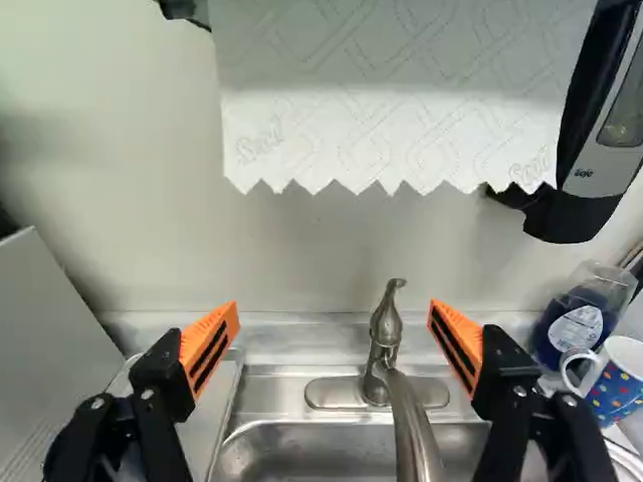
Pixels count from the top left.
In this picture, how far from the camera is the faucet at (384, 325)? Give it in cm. It's 34.3 centimeters away.
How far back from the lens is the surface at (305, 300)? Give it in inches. It's about 18.6 inches away.
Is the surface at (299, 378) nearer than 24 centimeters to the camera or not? no
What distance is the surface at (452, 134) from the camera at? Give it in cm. I'd say 13.6 centimeters.
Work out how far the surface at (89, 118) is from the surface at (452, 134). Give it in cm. ~43.5 centimeters
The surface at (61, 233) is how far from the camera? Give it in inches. The surface at (61, 233) sits about 15.6 inches away.
